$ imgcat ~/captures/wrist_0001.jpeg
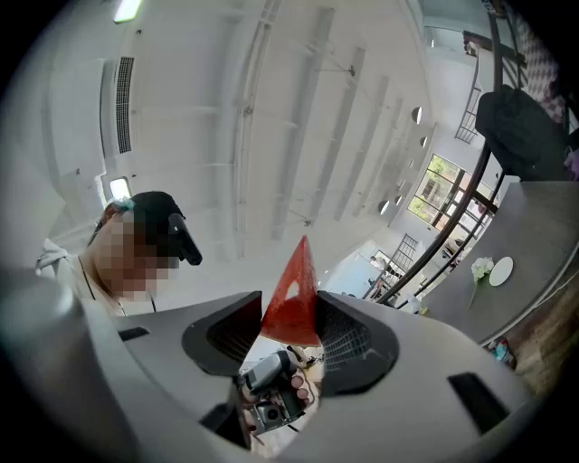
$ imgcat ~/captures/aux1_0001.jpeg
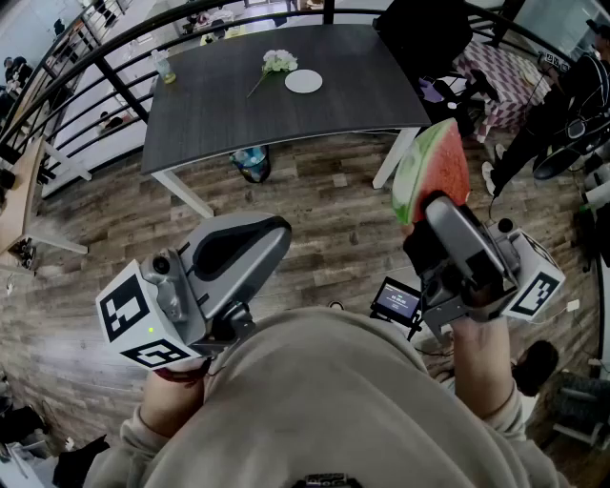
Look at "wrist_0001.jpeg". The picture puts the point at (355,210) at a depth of 5.5 m.
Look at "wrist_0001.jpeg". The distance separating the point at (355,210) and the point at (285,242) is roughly 3.6 m.
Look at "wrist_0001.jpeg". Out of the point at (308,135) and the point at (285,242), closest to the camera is the point at (308,135).
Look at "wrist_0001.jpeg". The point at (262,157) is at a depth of 2.2 m.
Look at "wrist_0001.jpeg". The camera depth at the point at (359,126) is 3.1 m.
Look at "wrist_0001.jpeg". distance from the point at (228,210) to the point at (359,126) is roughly 4.1 m
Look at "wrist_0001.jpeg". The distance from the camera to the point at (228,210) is 2.2 m.
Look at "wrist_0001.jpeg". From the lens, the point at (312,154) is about 2.9 m away.
